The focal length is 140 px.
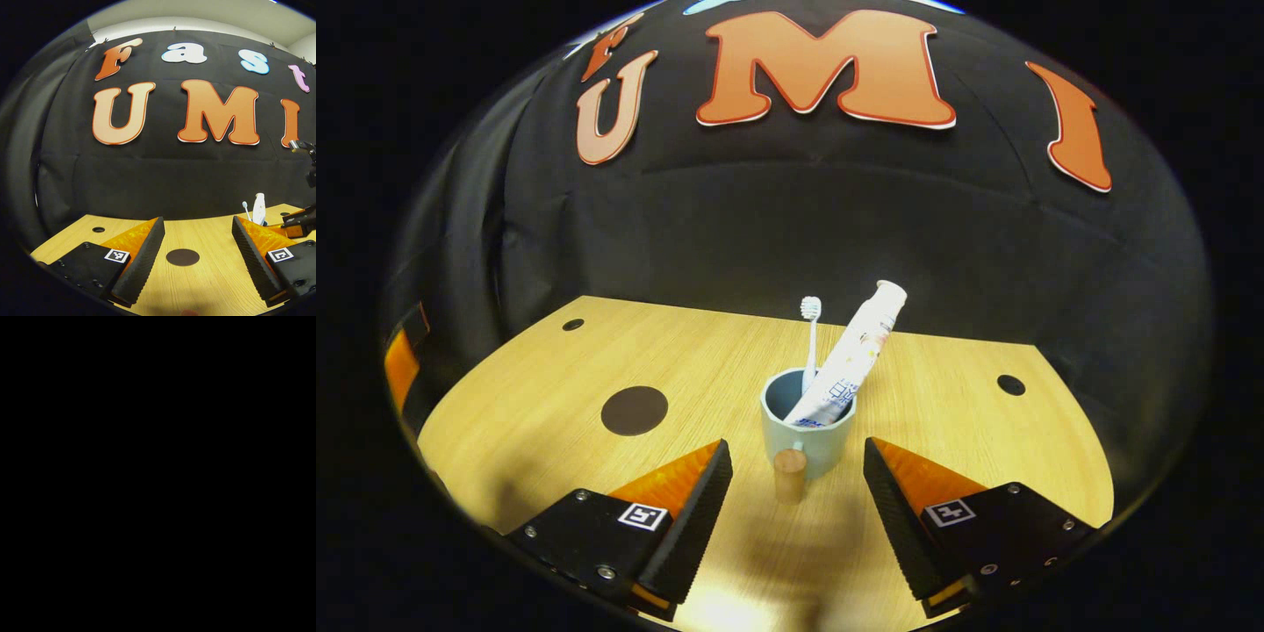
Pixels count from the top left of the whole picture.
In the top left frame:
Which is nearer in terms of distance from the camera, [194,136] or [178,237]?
[178,237]

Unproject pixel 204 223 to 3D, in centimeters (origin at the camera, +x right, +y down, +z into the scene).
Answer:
(18.5, 32.6, 52.2)

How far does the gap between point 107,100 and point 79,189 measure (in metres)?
0.48

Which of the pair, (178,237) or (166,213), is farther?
(166,213)

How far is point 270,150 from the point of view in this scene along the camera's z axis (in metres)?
0.50

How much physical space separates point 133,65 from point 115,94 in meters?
0.22

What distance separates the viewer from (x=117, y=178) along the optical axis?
582mm

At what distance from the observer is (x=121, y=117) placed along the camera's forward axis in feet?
1.90

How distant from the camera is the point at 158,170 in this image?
56.3cm

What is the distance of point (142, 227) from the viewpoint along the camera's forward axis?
118mm

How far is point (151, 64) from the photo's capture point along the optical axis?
58.2 centimetres

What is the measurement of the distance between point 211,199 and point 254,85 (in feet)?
2.28

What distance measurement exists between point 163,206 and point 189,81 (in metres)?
0.64

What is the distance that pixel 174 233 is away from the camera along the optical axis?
471 millimetres

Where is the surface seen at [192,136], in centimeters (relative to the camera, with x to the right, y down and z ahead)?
(13.4, -9.8, 54.6)

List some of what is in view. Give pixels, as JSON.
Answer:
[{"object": "toothpaste tube", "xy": [258, 208]}]

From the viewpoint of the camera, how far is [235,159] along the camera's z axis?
1.744 ft
